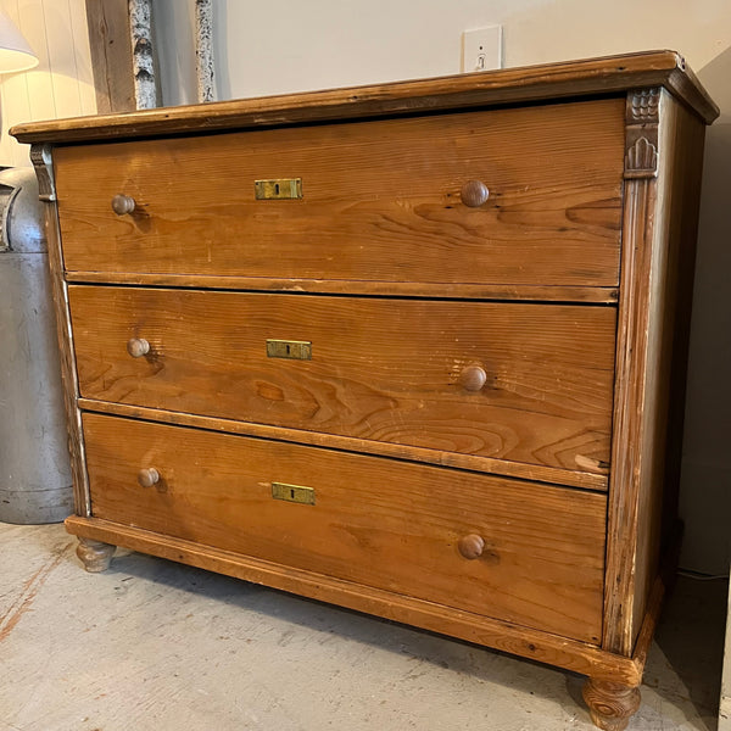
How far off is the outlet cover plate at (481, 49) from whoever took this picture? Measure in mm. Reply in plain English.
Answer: The outlet cover plate at (481, 49) sits 2057 millimeters from the camera.
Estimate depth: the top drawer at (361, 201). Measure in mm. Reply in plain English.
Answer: The distance between the lens and the top drawer at (361, 201) is 1648 millimeters.
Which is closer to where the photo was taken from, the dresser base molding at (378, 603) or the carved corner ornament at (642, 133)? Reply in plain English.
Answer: Depth-wise, of the dresser base molding at (378, 603) and the carved corner ornament at (642, 133), the nearer is the carved corner ornament.
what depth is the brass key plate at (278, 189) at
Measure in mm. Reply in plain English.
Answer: From the lens, the brass key plate at (278, 189) is about 1707 millimeters away.
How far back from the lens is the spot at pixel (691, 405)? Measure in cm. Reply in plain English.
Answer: Seen from the camera, the spot at pixel (691, 405) lies at a depth of 204.5 centimeters.
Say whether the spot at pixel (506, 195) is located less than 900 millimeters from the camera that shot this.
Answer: no
